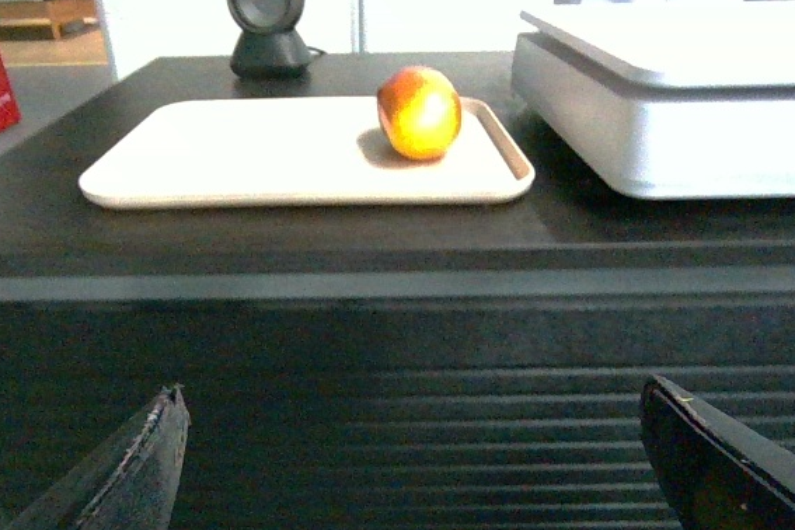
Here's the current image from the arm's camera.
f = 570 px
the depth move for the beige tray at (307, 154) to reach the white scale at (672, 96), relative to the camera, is closer
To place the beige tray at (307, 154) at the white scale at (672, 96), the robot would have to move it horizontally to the right in the image.
